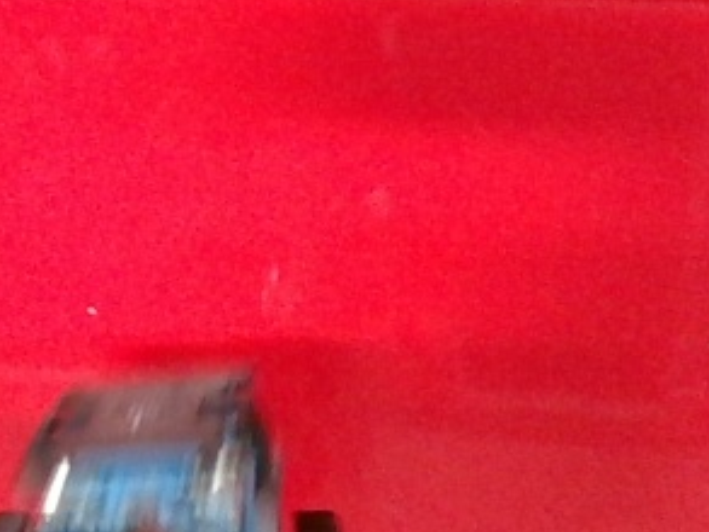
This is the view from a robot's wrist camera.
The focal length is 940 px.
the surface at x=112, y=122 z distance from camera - 15 centimetres.
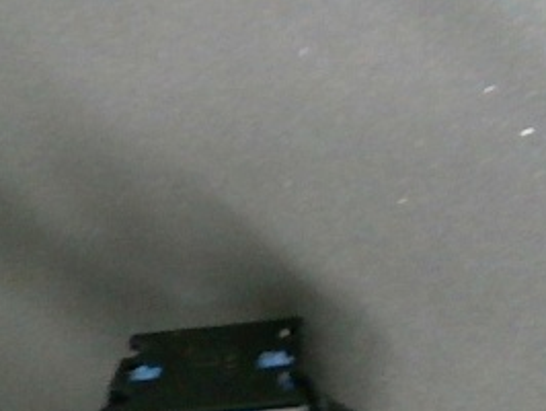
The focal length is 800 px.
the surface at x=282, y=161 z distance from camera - 14 centimetres.
